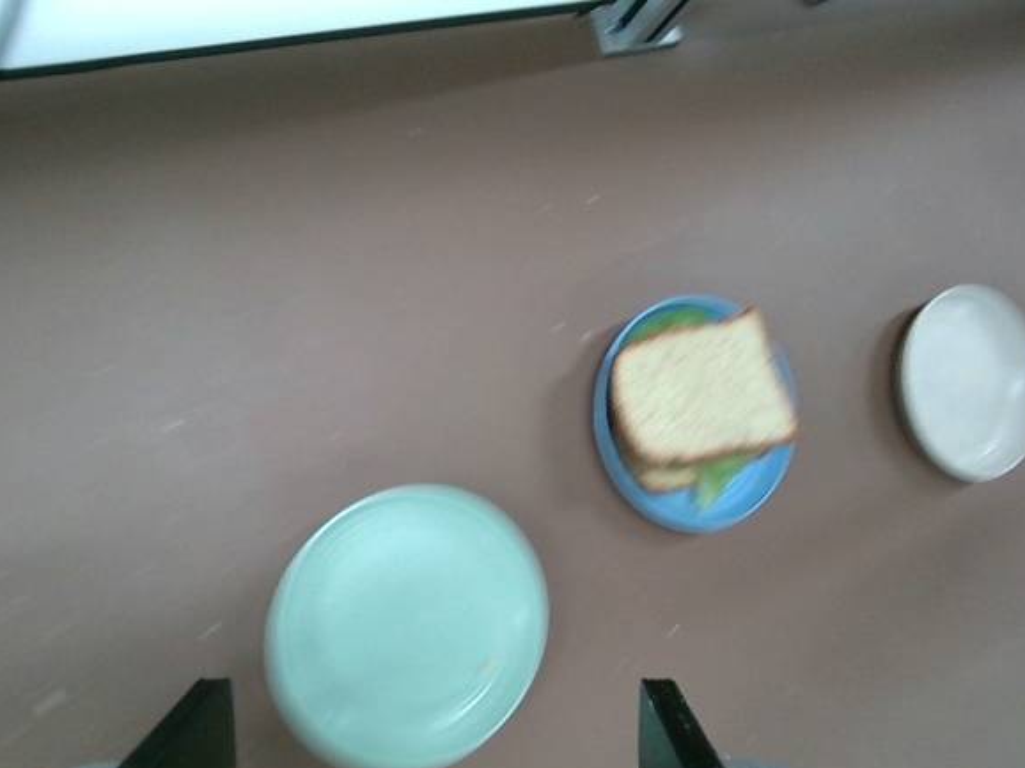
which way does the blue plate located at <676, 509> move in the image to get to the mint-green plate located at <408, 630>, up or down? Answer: down
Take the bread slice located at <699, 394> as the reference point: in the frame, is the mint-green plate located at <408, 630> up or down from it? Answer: down
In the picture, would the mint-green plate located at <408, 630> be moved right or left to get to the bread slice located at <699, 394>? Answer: right
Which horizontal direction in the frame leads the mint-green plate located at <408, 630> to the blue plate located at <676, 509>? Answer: right
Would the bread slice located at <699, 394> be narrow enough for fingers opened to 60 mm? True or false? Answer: false
